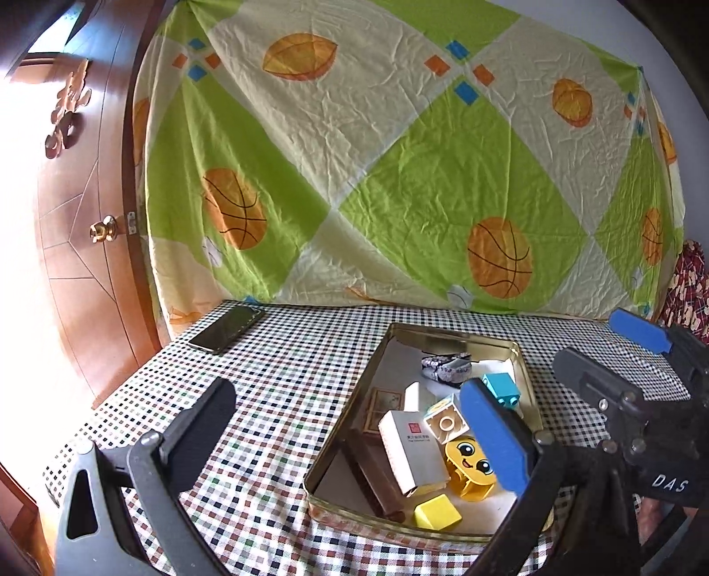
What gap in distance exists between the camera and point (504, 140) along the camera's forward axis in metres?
0.361

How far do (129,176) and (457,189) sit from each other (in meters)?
0.701

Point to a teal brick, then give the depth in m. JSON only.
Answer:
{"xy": [500, 388], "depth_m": 0.232}

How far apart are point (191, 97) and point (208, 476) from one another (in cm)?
63.5

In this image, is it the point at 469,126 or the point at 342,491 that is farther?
the point at 469,126

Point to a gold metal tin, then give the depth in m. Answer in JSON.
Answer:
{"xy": [349, 419], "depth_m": 0.248}

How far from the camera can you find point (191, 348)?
0.397 m

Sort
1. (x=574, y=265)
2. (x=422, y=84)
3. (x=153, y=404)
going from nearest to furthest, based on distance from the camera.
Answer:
(x=153, y=404), (x=422, y=84), (x=574, y=265)

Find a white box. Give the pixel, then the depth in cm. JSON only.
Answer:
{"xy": [411, 448], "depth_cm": 19.9}

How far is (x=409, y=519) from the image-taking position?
156 mm

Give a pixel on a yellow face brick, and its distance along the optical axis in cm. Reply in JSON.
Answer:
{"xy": [469, 461], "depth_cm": 18.4}

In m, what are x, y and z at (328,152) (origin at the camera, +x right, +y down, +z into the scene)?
(-0.031, -0.257, 0.411)

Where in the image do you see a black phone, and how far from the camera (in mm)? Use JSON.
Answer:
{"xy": [226, 328], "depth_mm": 454}

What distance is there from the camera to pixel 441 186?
0.413 meters

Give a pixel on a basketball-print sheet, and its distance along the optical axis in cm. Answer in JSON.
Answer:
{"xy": [399, 177], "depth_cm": 41.6}

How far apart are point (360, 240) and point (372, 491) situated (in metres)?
0.410

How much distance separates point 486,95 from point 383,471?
0.574m

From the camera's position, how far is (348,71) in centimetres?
34.2

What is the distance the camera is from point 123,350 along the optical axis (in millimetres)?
608

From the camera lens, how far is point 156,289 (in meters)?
0.532

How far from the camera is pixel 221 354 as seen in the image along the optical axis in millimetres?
390

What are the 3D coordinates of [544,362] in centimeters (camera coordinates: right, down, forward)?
(33.5, 10.1, 36.2)
